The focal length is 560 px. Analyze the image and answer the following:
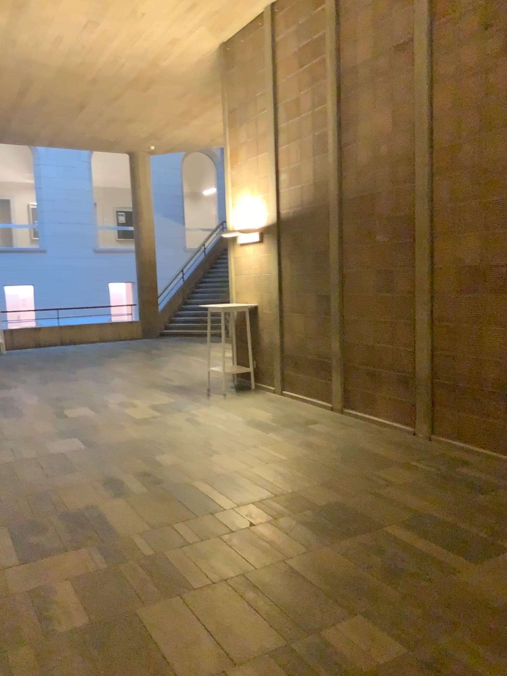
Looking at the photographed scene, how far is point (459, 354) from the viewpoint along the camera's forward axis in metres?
4.74

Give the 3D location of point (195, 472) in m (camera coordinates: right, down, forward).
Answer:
(-0.45, 1.11, 4.40)

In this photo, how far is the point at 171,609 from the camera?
260cm

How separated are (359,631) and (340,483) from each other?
67.6 inches

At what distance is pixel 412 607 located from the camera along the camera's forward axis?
2568 millimetres

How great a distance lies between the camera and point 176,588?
9.11ft

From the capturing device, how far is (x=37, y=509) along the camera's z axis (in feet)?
12.4

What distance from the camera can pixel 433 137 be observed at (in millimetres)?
4879

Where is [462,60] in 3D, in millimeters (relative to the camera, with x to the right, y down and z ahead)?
(1691, -2175, 4531)

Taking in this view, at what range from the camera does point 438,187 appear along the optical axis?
191 inches

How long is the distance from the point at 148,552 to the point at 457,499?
80.9 inches

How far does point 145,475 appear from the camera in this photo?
14.3 ft

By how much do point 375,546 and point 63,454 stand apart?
2897mm

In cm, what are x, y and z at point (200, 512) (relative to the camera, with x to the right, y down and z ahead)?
(-34, 119, 368)

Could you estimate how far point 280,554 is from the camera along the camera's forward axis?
310cm

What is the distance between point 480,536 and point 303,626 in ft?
4.45
